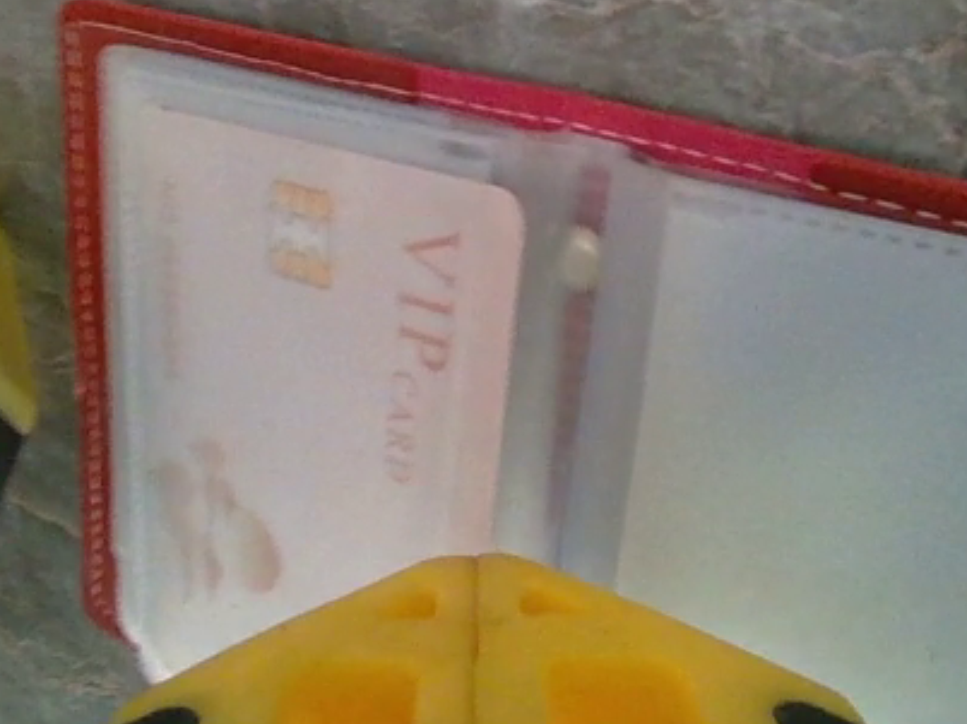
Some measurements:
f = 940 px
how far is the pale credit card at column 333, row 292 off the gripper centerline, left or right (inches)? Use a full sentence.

Measured left/right from the fingertips, the pale credit card sits 0.7 inches to the left.

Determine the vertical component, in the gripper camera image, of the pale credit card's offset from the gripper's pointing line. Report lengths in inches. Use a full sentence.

The up/down move of the end effector in its own frame that lines it up with the pale credit card is 0.7 inches up.

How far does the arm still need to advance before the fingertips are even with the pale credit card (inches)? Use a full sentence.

The along-axis distance from the fingertips to the pale credit card works out to 1.3 inches.

